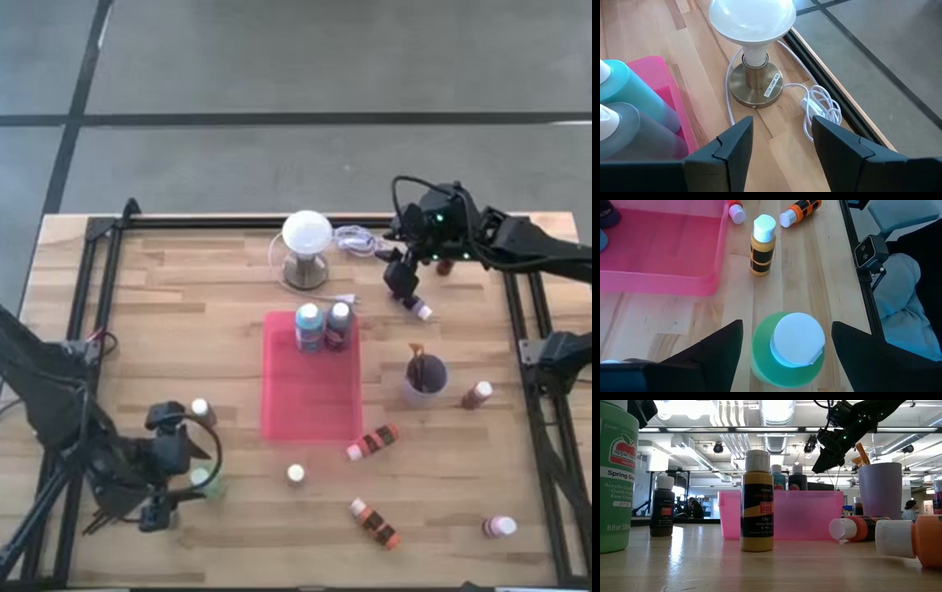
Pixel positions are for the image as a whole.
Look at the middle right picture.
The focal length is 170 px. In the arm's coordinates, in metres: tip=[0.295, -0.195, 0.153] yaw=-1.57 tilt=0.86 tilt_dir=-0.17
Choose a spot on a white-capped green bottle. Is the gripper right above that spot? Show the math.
White-capped green bottle: pixel (788, 351)
Going straight down, the gripper lands at: (788, 327)
Gap right in the picture ≈ -0.006 m
Gap up in the picture ≈ -0.018 m
Picture right, in the arm's axes = (cos(yaw), sin(yaw)) = (cos(-1.57), sin(-1.57)) = (0.001, -1.000)
Picture up, in the arm's axes = (-sin(yaw), cos(yaw)) = (1.000, 0.001)
Move = gap right × picture right + gap up × picture up = -0.006 × (0.001, -1.000) + (-0.018) × (1.000, 0.001) = (-0.018, 0.006) m
New position = tip + move = (0.295, -0.195) + (-0.018, 0.006) = (0.277, -0.189) m
Distance to move = √((-0.018)² + 0.006²) = 0.019 m
Lined up (within 0.02 m)? 0.019 < 0.02, so yes
